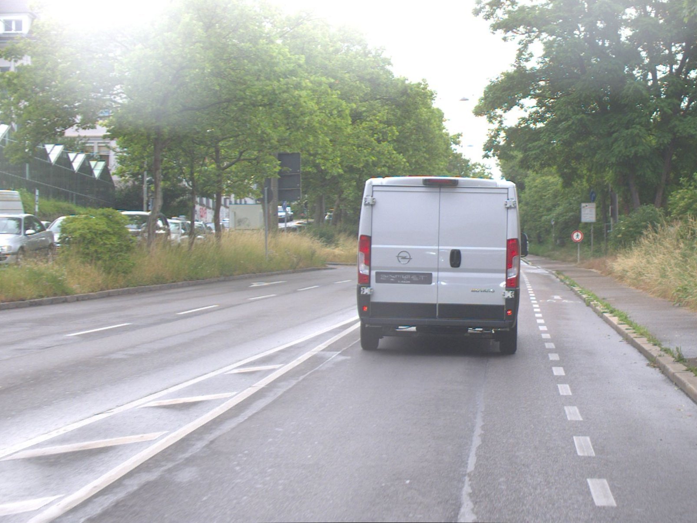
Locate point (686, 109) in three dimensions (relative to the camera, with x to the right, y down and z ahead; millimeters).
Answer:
(13319, -5966, 58615)

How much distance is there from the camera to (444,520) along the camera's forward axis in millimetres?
7824

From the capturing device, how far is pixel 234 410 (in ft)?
40.0

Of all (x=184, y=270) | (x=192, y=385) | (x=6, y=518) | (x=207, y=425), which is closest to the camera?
(x=6, y=518)

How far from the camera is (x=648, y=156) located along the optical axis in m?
56.9

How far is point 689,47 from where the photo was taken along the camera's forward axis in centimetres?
6464

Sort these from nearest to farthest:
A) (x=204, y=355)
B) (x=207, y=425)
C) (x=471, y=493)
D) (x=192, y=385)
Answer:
(x=471, y=493) < (x=207, y=425) < (x=192, y=385) < (x=204, y=355)

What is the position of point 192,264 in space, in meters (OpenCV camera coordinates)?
(-4.44, 0.08, 42.47)

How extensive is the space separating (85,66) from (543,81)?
24799 mm

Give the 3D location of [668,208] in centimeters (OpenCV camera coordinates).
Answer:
(1118, -182, 5194)

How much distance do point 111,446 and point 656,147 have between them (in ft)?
158

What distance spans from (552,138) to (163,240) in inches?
901

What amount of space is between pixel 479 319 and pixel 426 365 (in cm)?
147

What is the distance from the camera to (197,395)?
13.4m

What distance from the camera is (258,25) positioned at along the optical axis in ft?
138

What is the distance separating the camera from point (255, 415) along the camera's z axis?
39.7ft

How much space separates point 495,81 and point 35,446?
51.7 metres

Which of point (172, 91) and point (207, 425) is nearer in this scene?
point (207, 425)

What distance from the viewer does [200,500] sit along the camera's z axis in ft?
27.0

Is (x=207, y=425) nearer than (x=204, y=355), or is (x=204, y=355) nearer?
(x=207, y=425)

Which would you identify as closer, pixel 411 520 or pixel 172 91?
pixel 411 520

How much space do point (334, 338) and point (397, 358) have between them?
2.75m

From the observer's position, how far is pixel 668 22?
183 ft
